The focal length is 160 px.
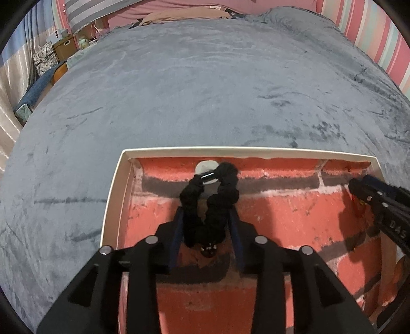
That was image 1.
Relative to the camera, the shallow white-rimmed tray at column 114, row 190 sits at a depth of 11.3 centimeters.
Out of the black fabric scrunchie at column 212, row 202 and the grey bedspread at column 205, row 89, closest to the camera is the black fabric scrunchie.
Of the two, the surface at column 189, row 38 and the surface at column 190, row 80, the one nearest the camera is the surface at column 190, row 80.
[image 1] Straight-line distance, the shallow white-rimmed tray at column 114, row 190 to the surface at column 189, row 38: 52.0 centimeters.
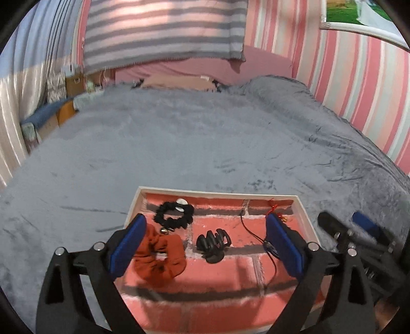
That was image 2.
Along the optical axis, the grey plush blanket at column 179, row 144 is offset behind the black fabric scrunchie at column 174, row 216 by 20.3 centimeters.
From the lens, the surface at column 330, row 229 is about 10.7 centimeters away.
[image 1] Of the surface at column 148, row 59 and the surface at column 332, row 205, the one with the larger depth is the surface at column 148, row 59.
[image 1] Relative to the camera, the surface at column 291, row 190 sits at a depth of 14.3 centimeters.
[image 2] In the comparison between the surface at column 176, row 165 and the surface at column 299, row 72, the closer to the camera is the surface at column 176, row 165.
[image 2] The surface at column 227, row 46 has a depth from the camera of 122.6 centimeters.
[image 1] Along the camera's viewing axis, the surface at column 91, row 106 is 22.0 centimeters out.
